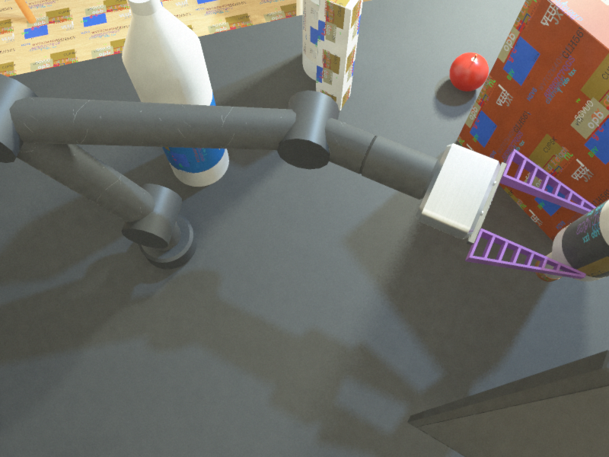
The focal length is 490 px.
distance the bottle located at [172, 78] and the point at [524, 397]
Measure in centimetres. Round it. Answer in JSON.
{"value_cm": 46}
Is the point at [90, 102] further away from the camera than the point at [465, 57]? Answer in JSON.
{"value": false}
Guess how far the bottle located at [172, 78] is from the lens. Measure in centimetres. Round it. Answer in JSON.
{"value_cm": 54}
Depth comparison between the point at [490, 216] and the point at [237, 68]: which is farther? Answer in JSON.
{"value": "point at [237, 68]"}
What's the depth of the point at [524, 397] in this frame in centimetres? Round it. Answer in JSON.
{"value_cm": 26}
Compute the depth of the point at [537, 199] in camera coordinates. Measure in centimetres. Round it. Answer in JSON.
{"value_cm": 70}
Between the point at [596, 218] and the point at [537, 199], what's the distance in centimetres? Round it. Answer in JSON.
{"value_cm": 29}
Compute the norm of the vector from the point at [90, 102] to the point at [490, 216]. Measure in centimetres. Round it. Answer in JSON.
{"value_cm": 55}
